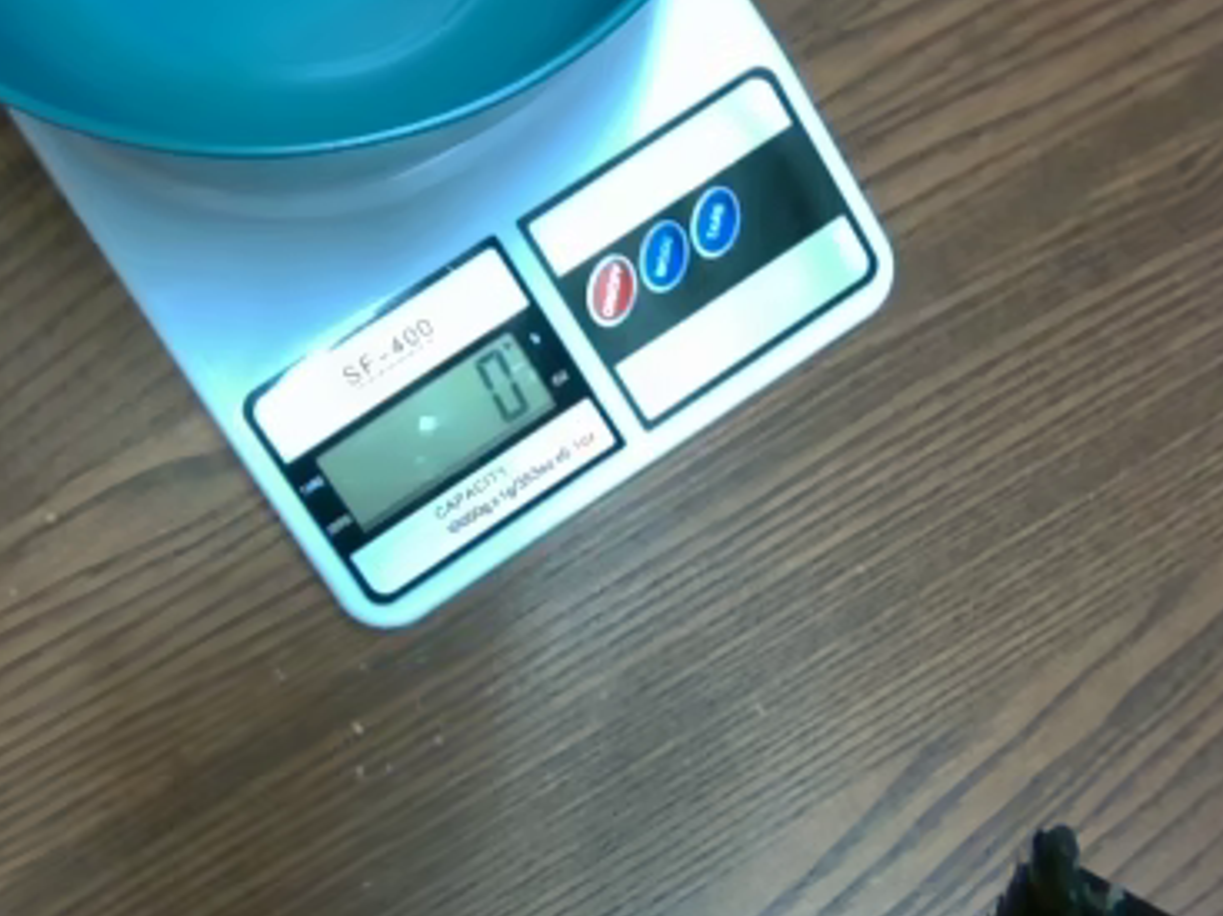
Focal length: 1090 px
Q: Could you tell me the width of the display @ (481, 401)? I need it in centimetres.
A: 2.0
